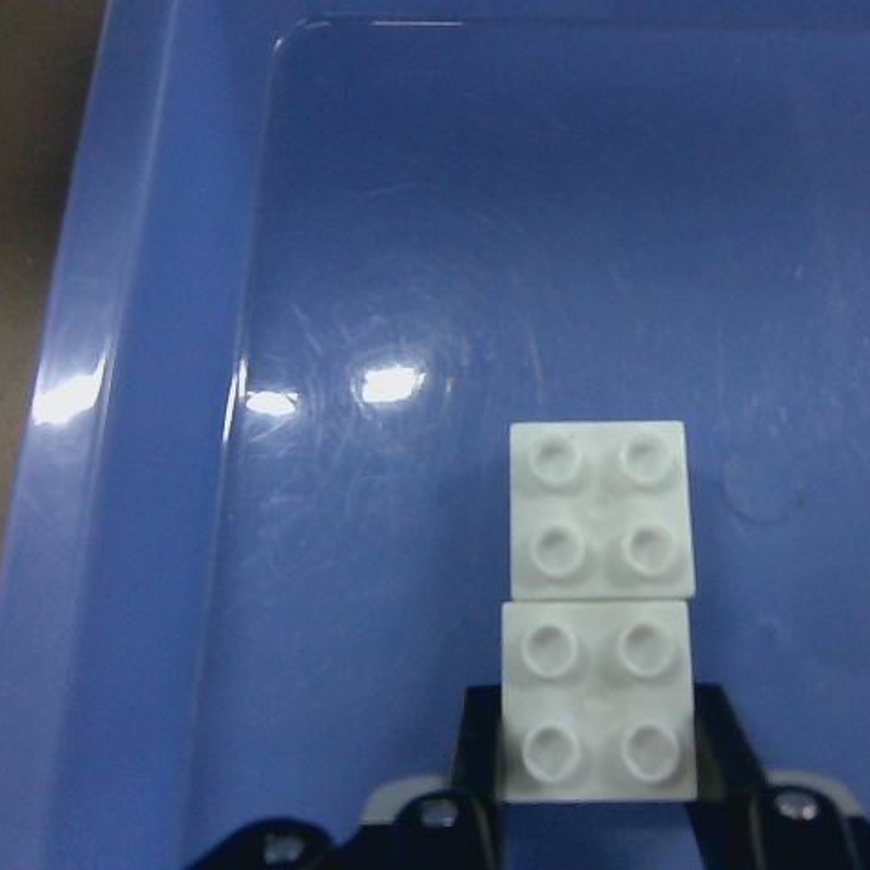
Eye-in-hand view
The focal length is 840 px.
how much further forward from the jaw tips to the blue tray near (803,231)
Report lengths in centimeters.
3.5

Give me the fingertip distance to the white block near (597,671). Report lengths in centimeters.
3.0

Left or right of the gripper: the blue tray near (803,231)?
right

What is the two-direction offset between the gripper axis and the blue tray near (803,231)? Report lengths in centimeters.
right by 4.8 / up by 10.1

